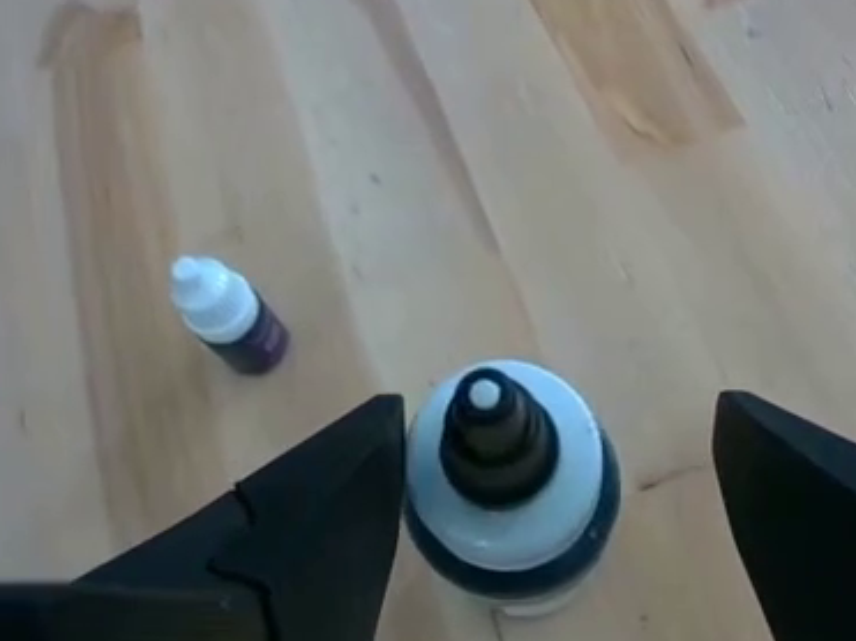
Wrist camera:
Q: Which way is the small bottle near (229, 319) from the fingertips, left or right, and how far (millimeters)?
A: 78 mm to the left
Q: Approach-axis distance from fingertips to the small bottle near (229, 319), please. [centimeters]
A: about 7.3 cm
